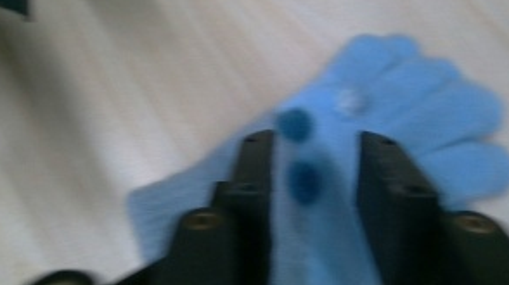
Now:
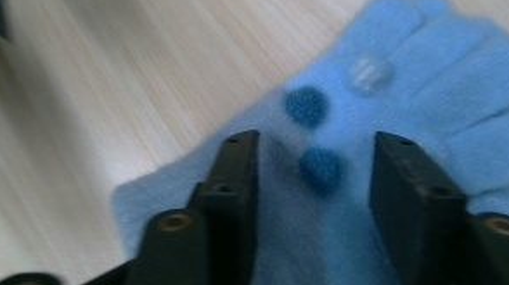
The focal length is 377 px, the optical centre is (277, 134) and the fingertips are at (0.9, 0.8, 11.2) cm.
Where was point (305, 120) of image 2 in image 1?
[295, 136]
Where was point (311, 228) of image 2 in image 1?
[296, 233]
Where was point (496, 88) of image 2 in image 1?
[451, 123]
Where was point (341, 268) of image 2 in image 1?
[318, 268]
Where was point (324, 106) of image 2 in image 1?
[312, 126]
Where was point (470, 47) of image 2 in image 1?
[432, 85]
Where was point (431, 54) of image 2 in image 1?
[401, 90]
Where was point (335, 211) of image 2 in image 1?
[315, 220]
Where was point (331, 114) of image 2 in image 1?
[318, 133]
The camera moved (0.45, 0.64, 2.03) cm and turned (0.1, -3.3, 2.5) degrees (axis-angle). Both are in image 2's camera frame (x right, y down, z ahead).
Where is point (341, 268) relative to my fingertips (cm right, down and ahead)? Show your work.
Match in image 1: (318, 268)
Lens distortion: small
Corrected for the turn = (318, 268) rotated by (-0.1, 3.3, -2.5) degrees = (346, 267)
Disparity in x = 346 - 341 = 5 px, too small to triangulate
Depth: about 9.0 cm
Right of the camera = (x - centre x) * depth / focal length = (341 - 277) * 9.0 / 377 = 1.5 cm
Down from the camera = (y - centre y) * depth / focal length = (268 - 134) * 9.0 / 377 = 3.2 cm
Offset = (right, down, depth) - fingertips = (1.5, 3.2, 9.0) - (0.9, 0.8, 11.2) = (0.6, 2.4, -2.2) cm
If I closed now, would that point be between the fingertips? maybe
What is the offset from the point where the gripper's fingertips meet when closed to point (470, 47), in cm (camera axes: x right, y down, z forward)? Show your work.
Match in image 1: (432, 85)
Lens distortion: small
Corrected for the turn = (432, 85) rotated by (-0.1, 3.3, -2.5) degrees = (456, 77)
Disparity in y = 77 - 47 = 30 px
Pixels from centre = 77 - 134 = -57 px
Depth = (focal length * move down - pixels from centre * move ahead) / disparity = (377 * 0.64 - (-57) * 2.03) / 30 = (241.28 - (-115.71)) / 30 = 356.99 / 30 = 11.9 cm
Right of the camera = (x - centre x) * depth / focal length = (470 - 277) * 11.9 / 377 = 6.1 cm
Down from the camera = (y - centre y) * depth / focal length = (47 - 134) * 11.9 / 377 = -2.7 cm
Offset = (right, down, depth) - fingertips = (6.1, -2.7, 11.9) - (0.9, 0.8, 11.2) = (5.2, -3.5, 0.7) cm
If I closed now, would that point be between the fingertips? no
